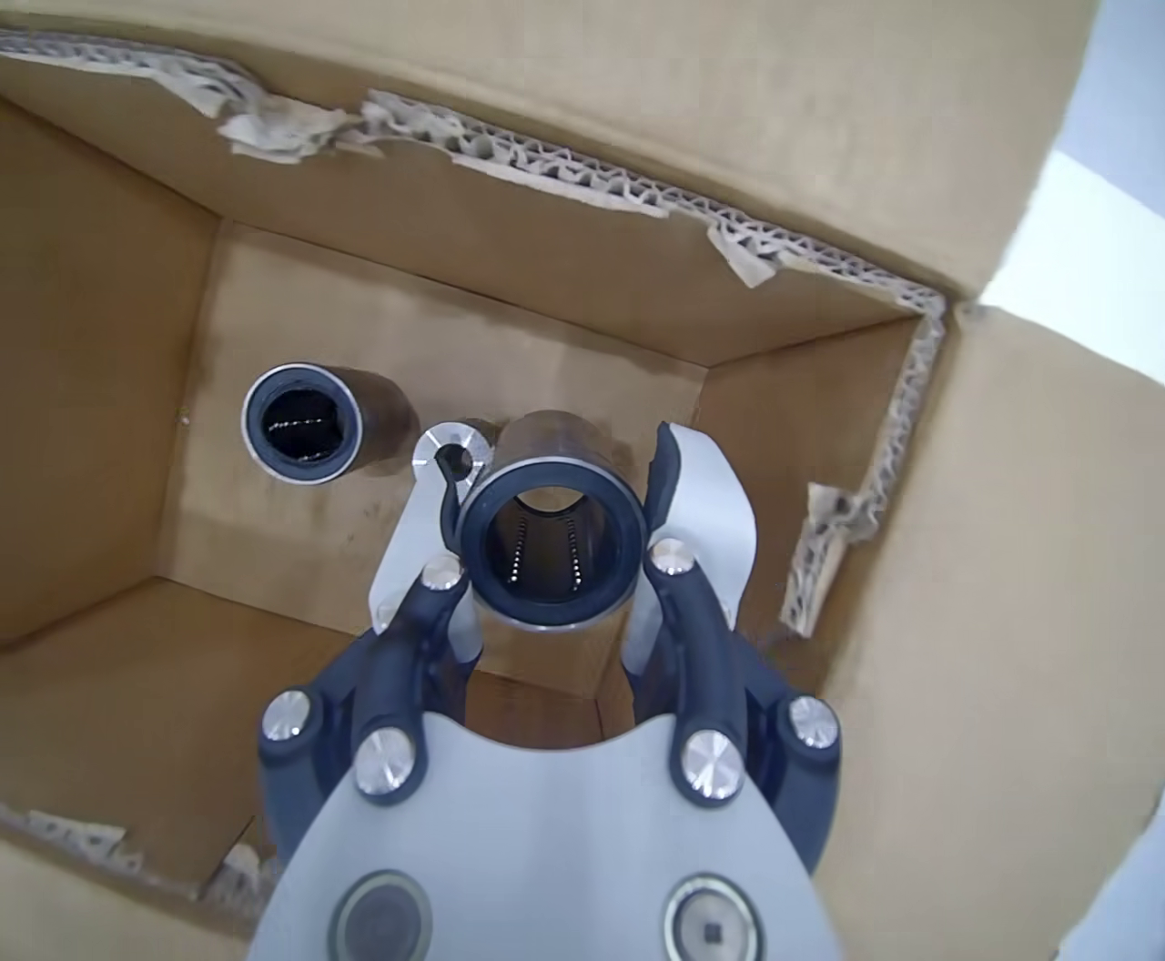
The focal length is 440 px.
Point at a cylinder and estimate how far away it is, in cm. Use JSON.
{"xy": [313, 425], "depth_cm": 20.8}
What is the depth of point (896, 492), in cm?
10.4
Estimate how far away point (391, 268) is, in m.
0.234
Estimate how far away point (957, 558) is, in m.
0.102
